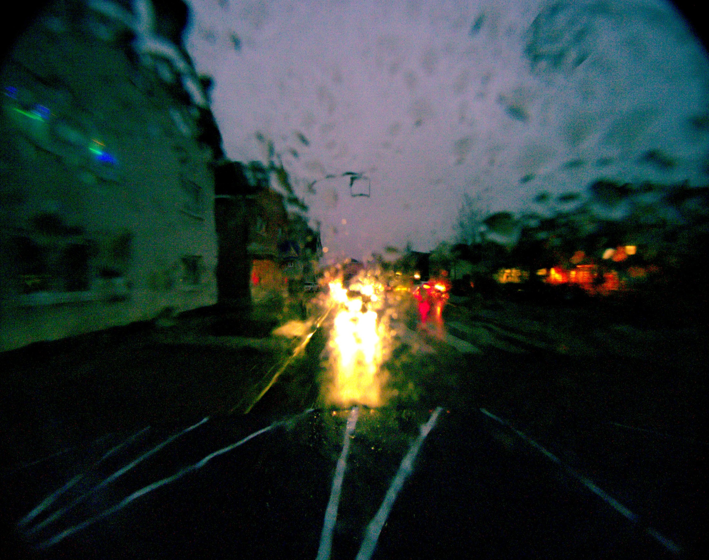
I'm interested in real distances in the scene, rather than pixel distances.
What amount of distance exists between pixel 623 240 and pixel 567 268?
17399mm

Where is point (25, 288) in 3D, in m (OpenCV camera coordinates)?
(-5.96, 0.10, 4.50)

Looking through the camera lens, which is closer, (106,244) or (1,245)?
(1,245)

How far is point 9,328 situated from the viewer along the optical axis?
13.0 feet

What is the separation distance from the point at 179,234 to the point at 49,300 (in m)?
4.27

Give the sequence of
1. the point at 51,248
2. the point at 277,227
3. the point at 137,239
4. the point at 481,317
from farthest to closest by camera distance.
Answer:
the point at 277,227 > the point at 481,317 > the point at 137,239 > the point at 51,248

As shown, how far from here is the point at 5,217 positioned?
12.9 feet

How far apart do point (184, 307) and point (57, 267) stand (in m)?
4.04

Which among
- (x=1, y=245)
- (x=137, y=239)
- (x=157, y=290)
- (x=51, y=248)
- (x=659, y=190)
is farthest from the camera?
(x=659, y=190)

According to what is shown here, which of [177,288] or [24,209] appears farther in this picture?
[177,288]

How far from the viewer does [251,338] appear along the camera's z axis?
707 cm

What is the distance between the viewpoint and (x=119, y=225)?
19.8 feet

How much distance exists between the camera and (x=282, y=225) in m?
21.6

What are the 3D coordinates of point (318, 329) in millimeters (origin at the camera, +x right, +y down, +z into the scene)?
(-1338, 1670, 8884)

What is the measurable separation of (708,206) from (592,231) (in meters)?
30.0

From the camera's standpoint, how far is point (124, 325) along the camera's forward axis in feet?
20.2

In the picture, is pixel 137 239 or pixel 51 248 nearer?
pixel 51 248

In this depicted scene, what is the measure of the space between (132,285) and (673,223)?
11676 mm

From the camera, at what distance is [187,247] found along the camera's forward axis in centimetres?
891

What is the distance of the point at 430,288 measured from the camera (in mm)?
20805

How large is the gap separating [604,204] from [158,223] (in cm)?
3825

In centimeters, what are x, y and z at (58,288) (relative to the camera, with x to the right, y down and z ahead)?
(-575, 11, 482)

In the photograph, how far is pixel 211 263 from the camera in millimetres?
10593
